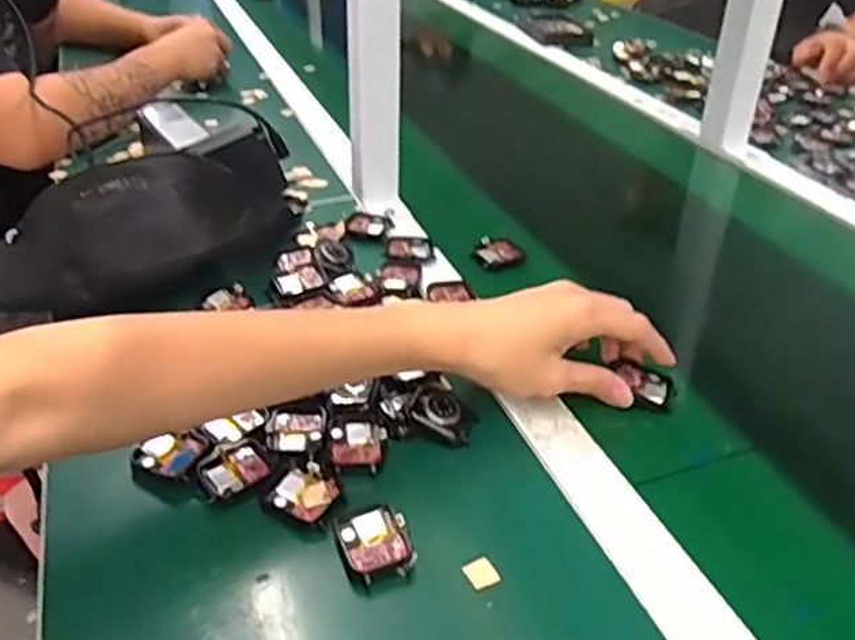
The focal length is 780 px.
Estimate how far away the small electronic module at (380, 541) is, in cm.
43.6
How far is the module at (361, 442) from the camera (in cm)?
50.2
